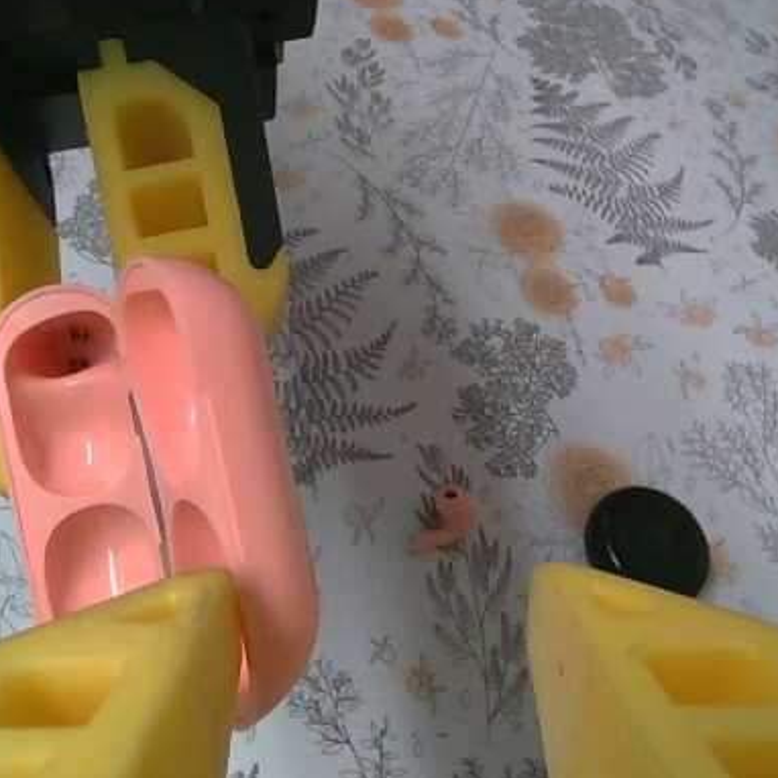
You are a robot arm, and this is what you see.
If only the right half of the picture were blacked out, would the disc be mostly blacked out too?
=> yes
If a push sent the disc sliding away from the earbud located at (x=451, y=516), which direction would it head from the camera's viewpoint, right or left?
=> right
